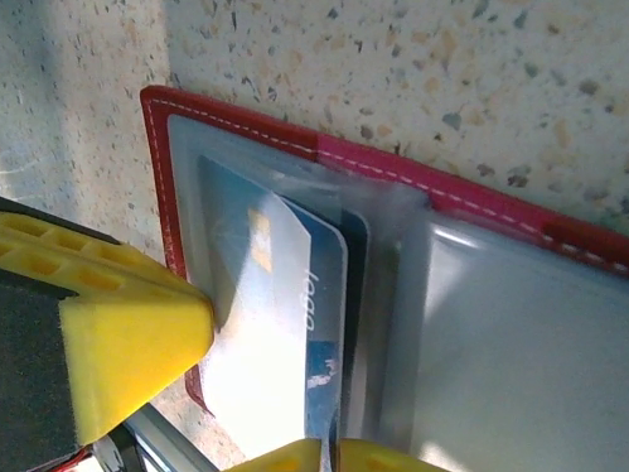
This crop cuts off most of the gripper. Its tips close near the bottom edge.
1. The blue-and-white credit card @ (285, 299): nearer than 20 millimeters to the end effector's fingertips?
no
